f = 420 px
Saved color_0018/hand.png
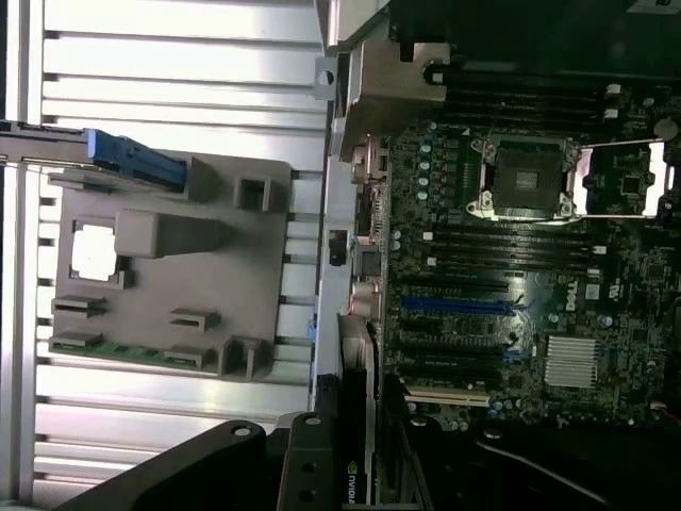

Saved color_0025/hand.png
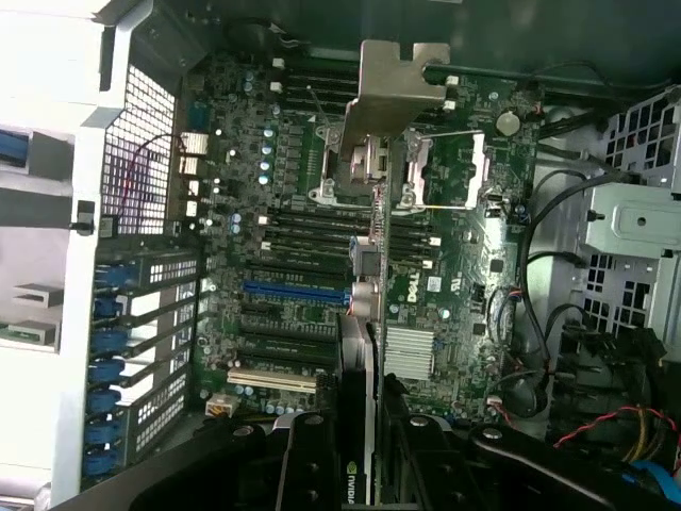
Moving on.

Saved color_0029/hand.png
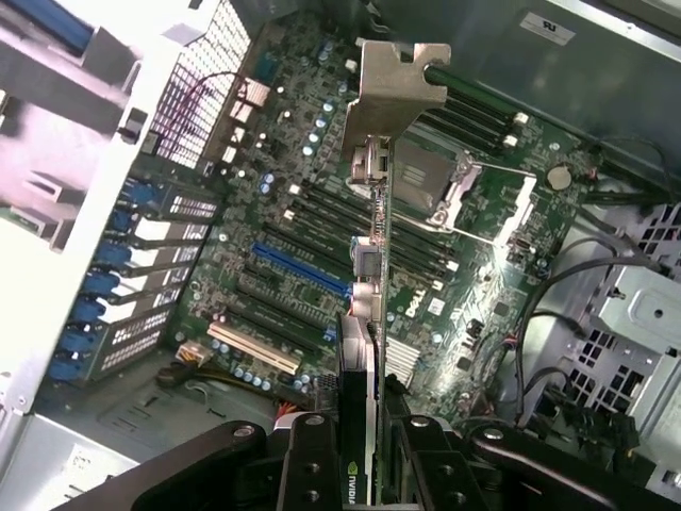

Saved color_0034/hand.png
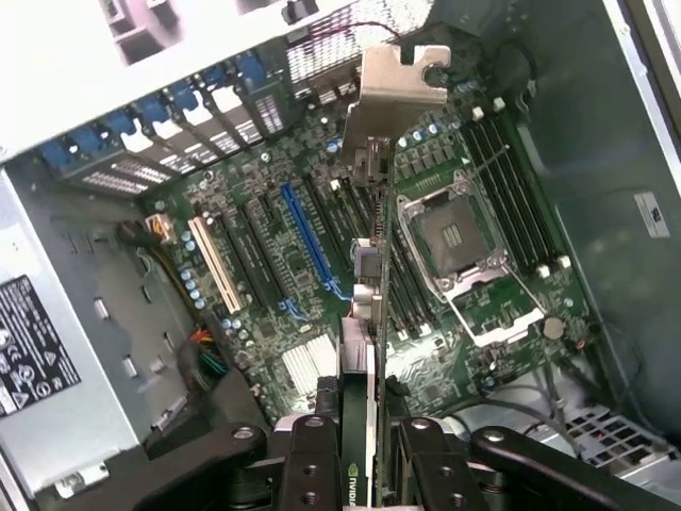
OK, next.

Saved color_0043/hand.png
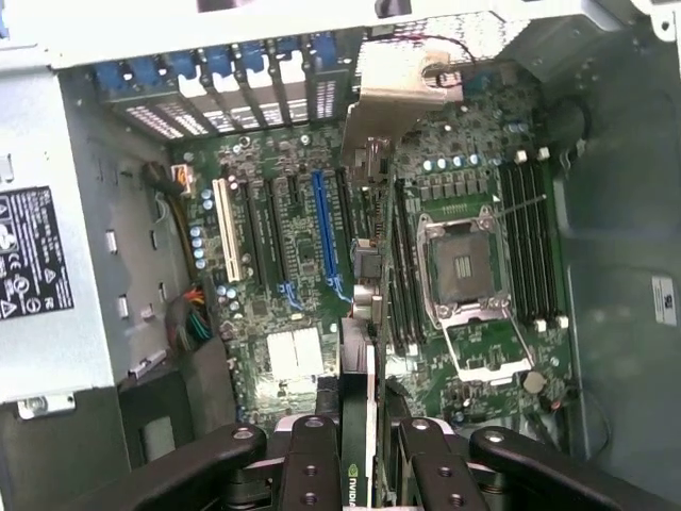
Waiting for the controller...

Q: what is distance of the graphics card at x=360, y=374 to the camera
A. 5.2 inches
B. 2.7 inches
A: A. 5.2 inches
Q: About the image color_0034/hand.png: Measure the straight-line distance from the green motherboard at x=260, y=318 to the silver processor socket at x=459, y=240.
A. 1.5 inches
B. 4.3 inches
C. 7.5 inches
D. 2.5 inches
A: C. 7.5 inches
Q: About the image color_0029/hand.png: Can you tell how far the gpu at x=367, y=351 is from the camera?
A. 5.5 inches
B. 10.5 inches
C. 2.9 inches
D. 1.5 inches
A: A. 5.5 inches
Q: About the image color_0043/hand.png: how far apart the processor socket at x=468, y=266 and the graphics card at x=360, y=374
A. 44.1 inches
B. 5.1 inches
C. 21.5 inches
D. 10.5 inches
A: D. 10.5 inches
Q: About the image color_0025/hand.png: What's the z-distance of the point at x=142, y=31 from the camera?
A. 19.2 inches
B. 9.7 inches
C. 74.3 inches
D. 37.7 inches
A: B. 9.7 inches
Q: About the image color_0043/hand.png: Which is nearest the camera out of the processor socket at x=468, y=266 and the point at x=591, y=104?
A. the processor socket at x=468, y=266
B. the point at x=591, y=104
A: B. the point at x=591, y=104
